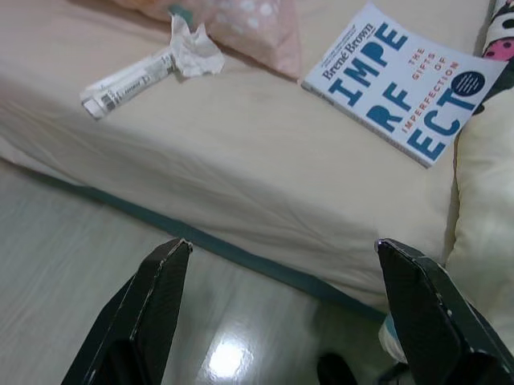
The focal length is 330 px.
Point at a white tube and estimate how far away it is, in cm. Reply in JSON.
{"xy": [127, 78], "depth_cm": 40.2}
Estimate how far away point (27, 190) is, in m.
0.812
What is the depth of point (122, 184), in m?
0.481
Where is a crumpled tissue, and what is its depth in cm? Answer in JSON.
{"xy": [194, 52], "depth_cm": 42.7}
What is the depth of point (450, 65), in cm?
42.9
